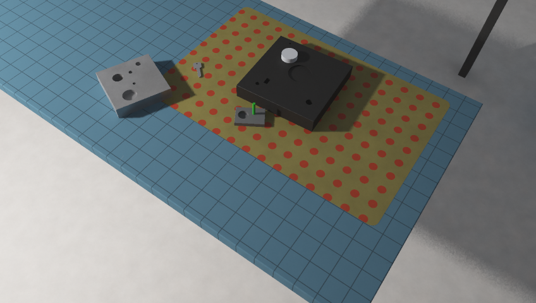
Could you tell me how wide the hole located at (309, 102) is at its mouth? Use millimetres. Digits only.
15
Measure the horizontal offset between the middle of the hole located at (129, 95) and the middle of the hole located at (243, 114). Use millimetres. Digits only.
244
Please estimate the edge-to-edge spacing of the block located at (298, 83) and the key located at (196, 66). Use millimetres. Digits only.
100
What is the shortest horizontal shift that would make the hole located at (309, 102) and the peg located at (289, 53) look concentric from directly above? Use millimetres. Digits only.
140
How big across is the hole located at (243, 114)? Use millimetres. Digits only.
22
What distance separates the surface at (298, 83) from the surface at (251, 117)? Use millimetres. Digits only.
131
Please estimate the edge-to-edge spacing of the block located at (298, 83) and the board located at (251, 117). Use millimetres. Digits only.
4
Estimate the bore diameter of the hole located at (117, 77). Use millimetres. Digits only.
23
